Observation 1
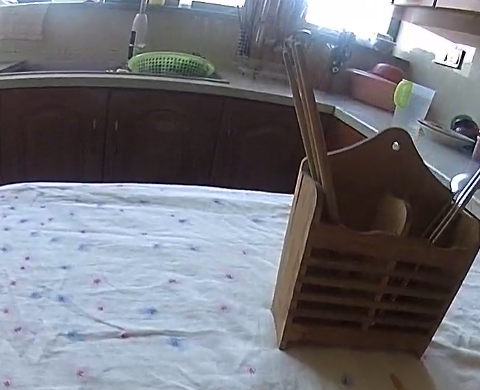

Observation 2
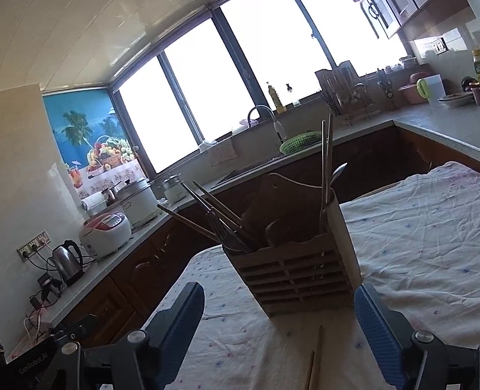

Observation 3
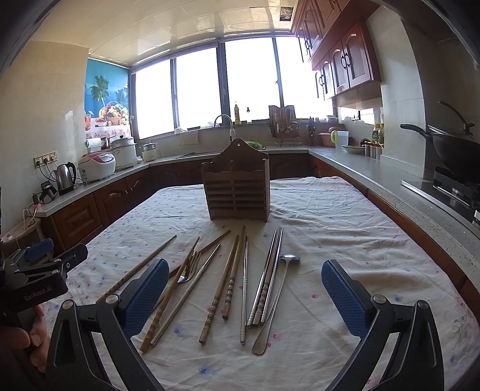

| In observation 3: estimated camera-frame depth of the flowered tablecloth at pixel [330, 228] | 0.34m |
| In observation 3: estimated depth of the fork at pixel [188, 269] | 0.27m |
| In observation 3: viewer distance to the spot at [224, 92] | 1.82m |
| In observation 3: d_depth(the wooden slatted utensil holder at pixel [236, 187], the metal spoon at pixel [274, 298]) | 0.18m |
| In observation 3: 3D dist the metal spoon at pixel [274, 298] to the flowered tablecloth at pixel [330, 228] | 0.20m |
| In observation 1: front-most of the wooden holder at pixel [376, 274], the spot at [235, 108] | The wooden holder at pixel [376, 274] |
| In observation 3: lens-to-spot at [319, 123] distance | 1.67m |
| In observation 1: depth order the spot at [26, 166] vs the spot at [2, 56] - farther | The spot at [2, 56] |
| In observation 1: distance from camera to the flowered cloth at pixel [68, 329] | 0.34m |
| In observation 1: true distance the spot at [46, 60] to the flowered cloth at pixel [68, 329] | 1.65m |
